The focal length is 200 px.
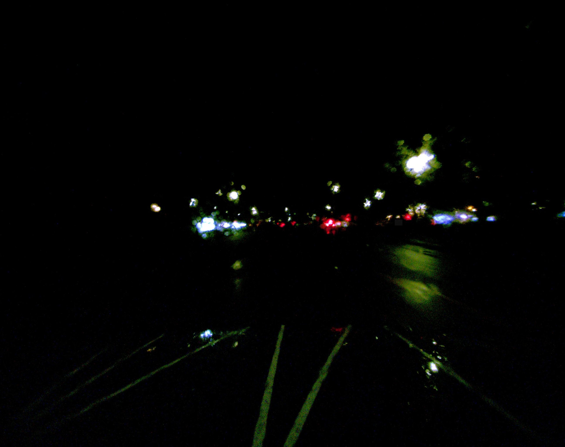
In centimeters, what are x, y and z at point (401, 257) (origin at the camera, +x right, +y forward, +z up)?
(529, 889, -142)

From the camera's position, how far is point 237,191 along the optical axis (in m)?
38.8

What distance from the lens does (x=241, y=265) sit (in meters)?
8.22

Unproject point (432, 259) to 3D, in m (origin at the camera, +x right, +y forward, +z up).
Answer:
(6.34, 8.45, -1.44)

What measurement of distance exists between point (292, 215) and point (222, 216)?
18.4 m

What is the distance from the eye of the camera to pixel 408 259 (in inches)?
331

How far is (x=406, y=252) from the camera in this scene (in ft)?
34.2

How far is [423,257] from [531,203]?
6915 cm

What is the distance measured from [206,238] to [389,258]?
15.3 metres

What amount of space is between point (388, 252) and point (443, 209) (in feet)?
196

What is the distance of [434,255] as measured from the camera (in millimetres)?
9311

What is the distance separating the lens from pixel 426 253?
9.82m

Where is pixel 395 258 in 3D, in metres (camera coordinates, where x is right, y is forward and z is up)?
(4.88, 8.64, -1.41)

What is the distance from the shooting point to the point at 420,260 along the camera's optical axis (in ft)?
27.1

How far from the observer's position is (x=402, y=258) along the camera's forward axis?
8629 millimetres

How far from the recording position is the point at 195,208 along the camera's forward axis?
201 feet

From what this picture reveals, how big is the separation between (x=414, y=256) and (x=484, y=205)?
63808mm
